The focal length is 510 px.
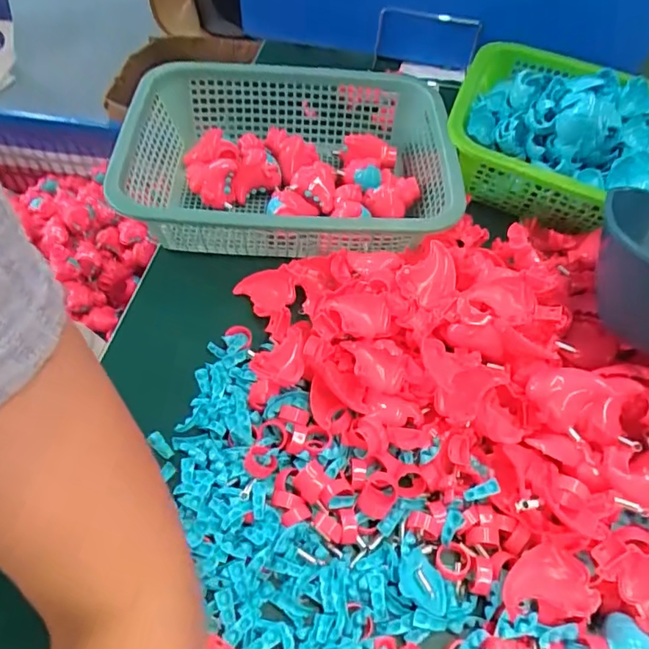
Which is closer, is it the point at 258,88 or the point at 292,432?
the point at 292,432

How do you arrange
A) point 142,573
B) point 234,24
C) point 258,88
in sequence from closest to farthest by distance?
1. point 142,573
2. point 258,88
3. point 234,24

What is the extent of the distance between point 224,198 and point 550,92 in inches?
14.86

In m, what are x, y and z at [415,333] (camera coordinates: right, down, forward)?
(0.081, 0.008, 0.453)

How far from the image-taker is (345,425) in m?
0.43

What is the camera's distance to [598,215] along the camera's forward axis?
55.7 cm

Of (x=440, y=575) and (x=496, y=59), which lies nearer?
(x=440, y=575)

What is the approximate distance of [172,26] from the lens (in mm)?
1278

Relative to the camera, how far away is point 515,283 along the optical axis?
0.47m

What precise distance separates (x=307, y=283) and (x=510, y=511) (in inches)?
10.88

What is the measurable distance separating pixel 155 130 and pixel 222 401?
0.34m

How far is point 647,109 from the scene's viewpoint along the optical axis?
2.132 feet

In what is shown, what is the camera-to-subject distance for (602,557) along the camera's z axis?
0.36 metres

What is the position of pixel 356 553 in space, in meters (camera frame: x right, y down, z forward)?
(0.025, 0.177, 0.396)

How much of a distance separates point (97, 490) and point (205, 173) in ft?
1.45

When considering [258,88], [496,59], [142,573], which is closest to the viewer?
[142,573]

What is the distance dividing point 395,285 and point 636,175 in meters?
0.30

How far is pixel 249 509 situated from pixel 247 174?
36.5cm

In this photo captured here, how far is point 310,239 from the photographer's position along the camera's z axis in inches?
20.29

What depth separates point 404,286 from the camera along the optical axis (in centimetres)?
47.0

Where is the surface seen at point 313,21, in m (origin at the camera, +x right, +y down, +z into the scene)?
(-0.015, -0.427, 0.723)

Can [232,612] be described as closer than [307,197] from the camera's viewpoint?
Yes

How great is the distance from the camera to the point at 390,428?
0.41m
